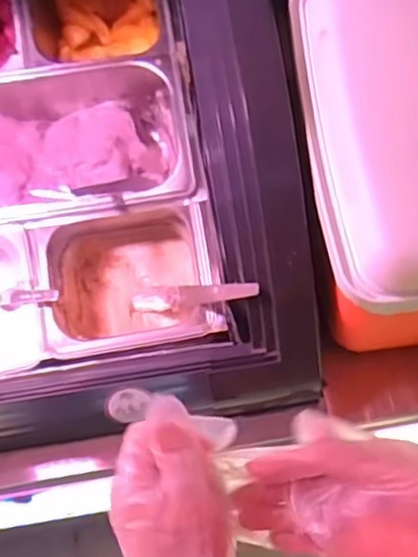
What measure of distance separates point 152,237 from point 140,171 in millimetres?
90

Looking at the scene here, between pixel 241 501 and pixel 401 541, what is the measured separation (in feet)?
0.335

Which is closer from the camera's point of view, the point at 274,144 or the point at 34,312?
the point at 274,144

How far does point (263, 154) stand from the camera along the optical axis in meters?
0.557

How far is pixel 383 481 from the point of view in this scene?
329 mm

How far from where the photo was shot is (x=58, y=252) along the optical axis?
720 millimetres

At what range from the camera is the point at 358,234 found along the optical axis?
52.7 cm

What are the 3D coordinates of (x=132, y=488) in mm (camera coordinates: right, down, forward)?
(-44, 121, 358)

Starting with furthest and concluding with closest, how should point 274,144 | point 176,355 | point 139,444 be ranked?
point 176,355
point 274,144
point 139,444

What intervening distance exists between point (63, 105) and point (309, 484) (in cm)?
59.3

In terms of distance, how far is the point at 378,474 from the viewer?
1.083ft

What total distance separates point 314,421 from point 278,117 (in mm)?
295

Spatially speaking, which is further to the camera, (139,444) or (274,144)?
(274,144)

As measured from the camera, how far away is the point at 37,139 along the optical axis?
80.6cm

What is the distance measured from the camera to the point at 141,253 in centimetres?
74.3

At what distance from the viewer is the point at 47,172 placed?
0.784 metres

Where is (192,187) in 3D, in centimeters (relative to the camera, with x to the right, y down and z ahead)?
(-1.4, -9.0, 71.1)

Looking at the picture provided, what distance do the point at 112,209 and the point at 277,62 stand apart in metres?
0.235

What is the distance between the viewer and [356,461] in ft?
1.104

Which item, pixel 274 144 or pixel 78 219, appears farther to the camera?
pixel 78 219

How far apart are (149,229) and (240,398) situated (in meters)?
0.247

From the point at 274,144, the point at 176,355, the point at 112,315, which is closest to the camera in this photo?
the point at 274,144

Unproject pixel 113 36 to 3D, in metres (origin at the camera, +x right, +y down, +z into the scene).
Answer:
(-0.112, -0.290, 0.885)
